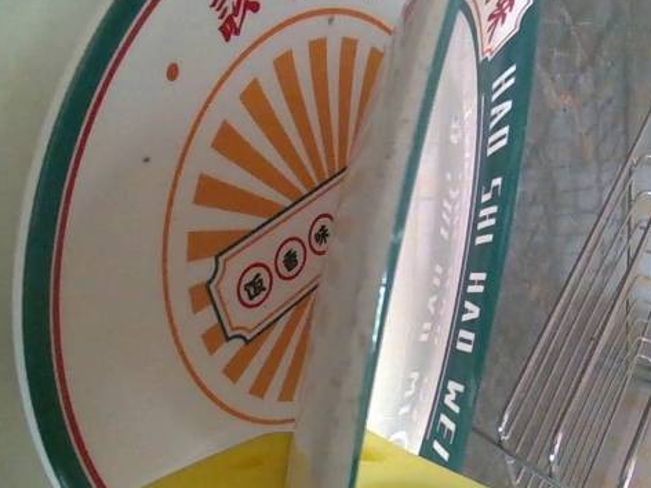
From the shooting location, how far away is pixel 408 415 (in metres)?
0.170

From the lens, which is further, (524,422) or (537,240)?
(524,422)

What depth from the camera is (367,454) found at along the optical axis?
0.078 meters

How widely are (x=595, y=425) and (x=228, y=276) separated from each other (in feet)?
1.906

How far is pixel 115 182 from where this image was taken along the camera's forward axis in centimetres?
9.6

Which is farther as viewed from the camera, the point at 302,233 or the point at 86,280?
the point at 302,233

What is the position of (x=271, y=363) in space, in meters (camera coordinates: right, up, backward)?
(-0.014, -0.031, -0.141)

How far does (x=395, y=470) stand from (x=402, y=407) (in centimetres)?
9.4

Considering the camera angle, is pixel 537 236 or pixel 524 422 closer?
pixel 537 236

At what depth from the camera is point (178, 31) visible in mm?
96

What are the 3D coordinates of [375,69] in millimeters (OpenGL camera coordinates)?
(14, 47, -148)

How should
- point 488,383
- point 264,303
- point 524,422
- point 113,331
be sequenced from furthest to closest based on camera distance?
point 524,422
point 488,383
point 264,303
point 113,331

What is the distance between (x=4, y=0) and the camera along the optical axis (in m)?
0.074

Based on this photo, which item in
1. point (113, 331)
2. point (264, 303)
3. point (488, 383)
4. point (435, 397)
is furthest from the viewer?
point (488, 383)

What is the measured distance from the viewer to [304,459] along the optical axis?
2.51 inches

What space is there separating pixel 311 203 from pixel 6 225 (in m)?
0.074

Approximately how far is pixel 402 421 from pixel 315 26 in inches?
4.49

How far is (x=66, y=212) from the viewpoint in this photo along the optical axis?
0.090m

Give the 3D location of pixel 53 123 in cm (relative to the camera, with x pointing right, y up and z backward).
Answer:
(-4.3, 1.9, -8.4)

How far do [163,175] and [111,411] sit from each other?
0.048 metres

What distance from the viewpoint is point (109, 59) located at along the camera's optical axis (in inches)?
3.46

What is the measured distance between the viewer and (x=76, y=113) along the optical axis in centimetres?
8.7

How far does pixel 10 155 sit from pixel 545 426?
43.6cm
